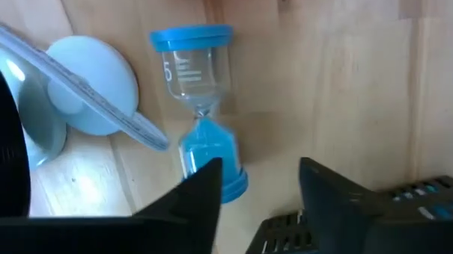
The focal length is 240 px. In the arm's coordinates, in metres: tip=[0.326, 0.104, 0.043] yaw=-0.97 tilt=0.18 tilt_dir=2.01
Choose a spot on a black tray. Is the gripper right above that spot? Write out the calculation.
Black tray: pixel (374, 215)
Spot straight below the gripper: (271, 128)
Offset right in the picture ≈ 0.031 m
Offset up in the picture ≈ 0.012 m (measured in the arm's xy plane; from this camera angle, the point appears below the landing spot)
Picture right, in the arm's axes = (cos(yaw), sin(yaw)) = (cos(-0.97), sin(-0.97)) = (0.565, -0.825)
Picture up, in the arm's axes = (-sin(yaw), cos(yaw)) = (0.825, 0.565)
Move = offset right * picture right + offset up * picture up = 0.031 * (0.565, -0.825) + 0.012 * (0.825, 0.565) = (0.027, -0.019) m
Target = tip + move = (0.326, 0.104) + (0.027, -0.019) = (0.353, 0.085) m
Distance to move = sqrt(0.027^2 + (-0.019)^2) = 0.033 m
Lined up (within 0.02 m)? 0.033 >= 0.02, so no
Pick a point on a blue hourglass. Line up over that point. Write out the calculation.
Blue hourglass: pixel (203, 108)
Spot straight below the gripper: (271, 128)
Offset right in the picture ≈ -0.034 m
Offset up in the picture ≈ 0.020 m
Picture right, in the arm's axes = (cos(yaw), sin(yaw)) = (cos(-0.97), sin(-0.97)) = (0.565, -0.825)
Picture up, in the arm's axes = (-sin(yaw), cos(yaw)) = (0.825, 0.565)
Move = offset right * picture right + offset up * picture up = -0.034 * (0.565, -0.825) + 0.020 * (0.825, 0.565) = (-0.003, 0.039) m
Target = tip + move = (0.326, 0.104) + (-0.003, 0.039) = (0.323, 0.143) m
Distance to move = sqrt((-0.003)^2 + 0.039^2) = 0.039 m
Lined up to begin with (within 0.02 m)? 0.039 >= 0.02, so no
